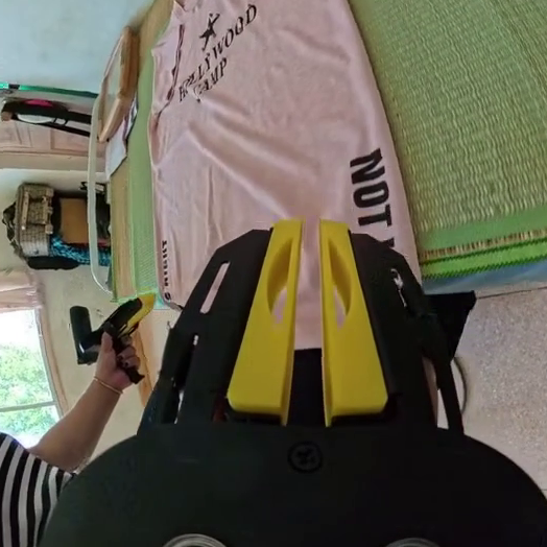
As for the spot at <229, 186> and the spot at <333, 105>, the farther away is the spot at <229, 186>.
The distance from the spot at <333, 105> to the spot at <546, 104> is 15.5 centimetres.
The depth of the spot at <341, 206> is 20.4 centimetres.
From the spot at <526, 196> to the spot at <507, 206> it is 1.2 centimetres.
